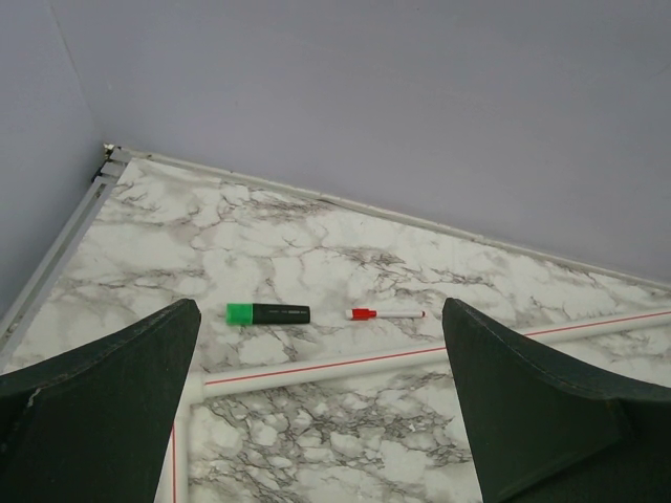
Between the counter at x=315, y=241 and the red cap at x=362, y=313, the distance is 5 in.
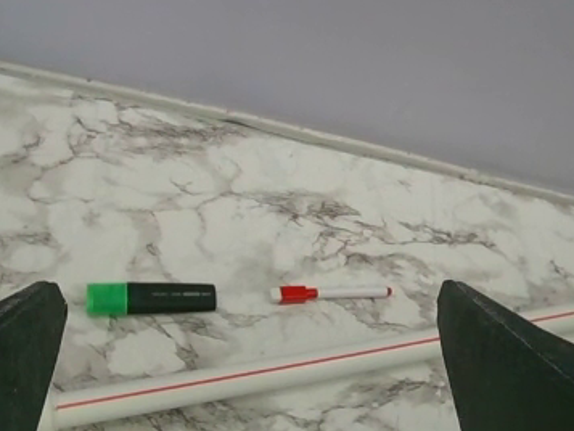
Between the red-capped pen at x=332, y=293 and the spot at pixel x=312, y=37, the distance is 9 in.
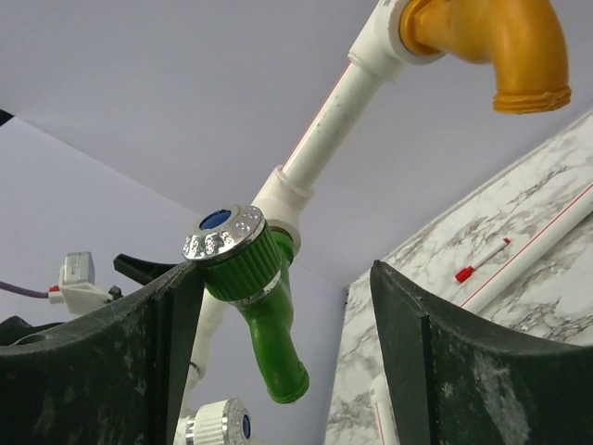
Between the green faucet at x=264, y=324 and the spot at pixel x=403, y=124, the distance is 23 in.
